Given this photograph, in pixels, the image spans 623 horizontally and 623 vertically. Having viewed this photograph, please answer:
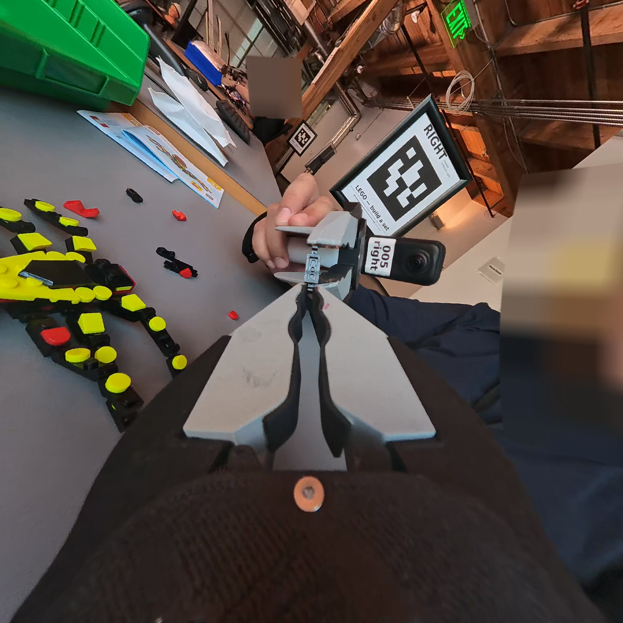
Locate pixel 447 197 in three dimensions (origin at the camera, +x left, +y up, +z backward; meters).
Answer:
(-0.387, 0.325, -0.745)

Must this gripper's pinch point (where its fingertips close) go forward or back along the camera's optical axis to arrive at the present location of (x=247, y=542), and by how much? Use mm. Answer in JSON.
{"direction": "back", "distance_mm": 108}

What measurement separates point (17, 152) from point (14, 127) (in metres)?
0.037

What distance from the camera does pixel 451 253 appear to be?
4797 millimetres

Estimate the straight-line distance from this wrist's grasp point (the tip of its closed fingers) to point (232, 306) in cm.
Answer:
12.2

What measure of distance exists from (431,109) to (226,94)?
2500mm

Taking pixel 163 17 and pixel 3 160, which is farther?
pixel 163 17

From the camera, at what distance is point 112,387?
10.3 centimetres

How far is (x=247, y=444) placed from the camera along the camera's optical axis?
0.213 ft

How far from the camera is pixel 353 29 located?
112.43 inches

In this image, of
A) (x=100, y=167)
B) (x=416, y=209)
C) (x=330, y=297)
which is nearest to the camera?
(x=330, y=297)

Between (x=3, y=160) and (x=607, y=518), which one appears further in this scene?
(x=607, y=518)

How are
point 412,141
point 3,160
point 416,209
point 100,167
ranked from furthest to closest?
point 416,209 → point 412,141 → point 100,167 → point 3,160

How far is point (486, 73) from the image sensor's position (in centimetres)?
331.2

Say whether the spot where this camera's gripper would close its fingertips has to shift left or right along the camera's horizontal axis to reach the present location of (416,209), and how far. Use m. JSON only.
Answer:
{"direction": "right", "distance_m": 0.305}

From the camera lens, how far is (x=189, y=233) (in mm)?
282

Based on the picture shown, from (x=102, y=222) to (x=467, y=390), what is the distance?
47.0cm

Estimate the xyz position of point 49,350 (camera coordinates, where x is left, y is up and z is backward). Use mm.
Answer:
(112, -17, -112)

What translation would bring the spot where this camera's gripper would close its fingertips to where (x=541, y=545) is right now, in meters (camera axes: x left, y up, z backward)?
(-0.041, -0.057, 0.106)

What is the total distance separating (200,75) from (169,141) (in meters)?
1.022

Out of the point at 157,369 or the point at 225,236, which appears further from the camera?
the point at 225,236

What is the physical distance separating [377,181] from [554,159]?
4786 millimetres

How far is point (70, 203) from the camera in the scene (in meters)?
0.181

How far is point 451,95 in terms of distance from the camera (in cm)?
397.7

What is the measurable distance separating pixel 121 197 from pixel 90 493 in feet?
0.866

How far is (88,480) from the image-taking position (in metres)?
0.100

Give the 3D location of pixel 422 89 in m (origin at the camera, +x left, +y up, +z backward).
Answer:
(-1.976, 3.937, -4.633)
